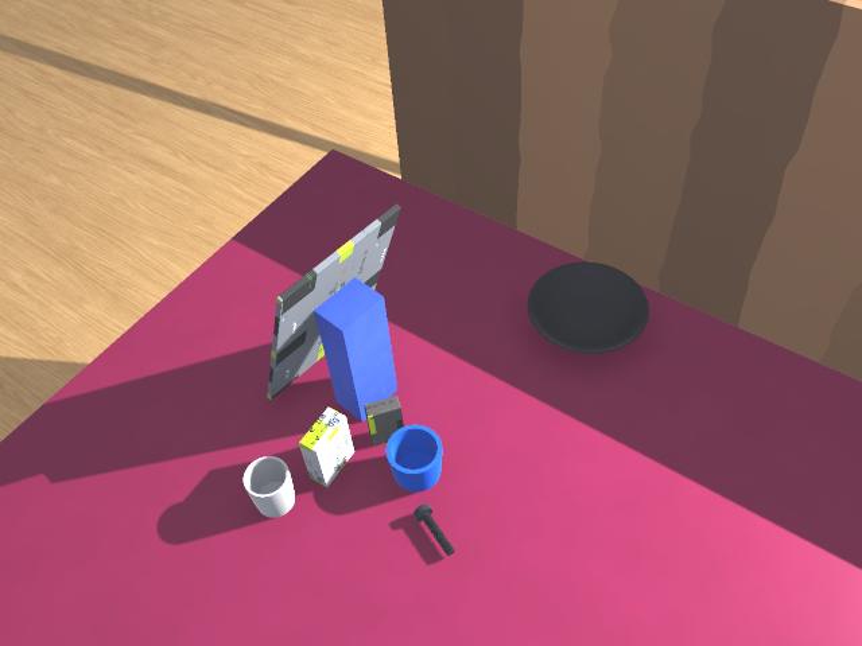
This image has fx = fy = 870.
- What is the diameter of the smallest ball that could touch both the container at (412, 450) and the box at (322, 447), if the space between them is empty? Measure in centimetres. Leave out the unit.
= 4.4
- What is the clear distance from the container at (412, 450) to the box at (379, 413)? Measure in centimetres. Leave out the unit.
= 1.5
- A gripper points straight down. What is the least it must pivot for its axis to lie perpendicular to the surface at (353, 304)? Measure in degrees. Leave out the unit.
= 0
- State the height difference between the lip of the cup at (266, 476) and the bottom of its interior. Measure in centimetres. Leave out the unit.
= 4.4
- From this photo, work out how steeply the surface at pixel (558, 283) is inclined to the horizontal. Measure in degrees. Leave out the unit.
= 42
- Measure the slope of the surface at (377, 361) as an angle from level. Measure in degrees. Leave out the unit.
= 90
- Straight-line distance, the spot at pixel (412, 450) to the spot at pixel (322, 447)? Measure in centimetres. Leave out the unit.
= 11.1
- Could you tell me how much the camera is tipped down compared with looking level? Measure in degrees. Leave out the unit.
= 51
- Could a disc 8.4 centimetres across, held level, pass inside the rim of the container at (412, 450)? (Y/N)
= N.
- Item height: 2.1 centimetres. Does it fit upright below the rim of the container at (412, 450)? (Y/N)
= Y.
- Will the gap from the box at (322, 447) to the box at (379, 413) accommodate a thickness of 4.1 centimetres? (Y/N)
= N.
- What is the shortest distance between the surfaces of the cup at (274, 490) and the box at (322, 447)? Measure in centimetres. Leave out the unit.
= 1.9
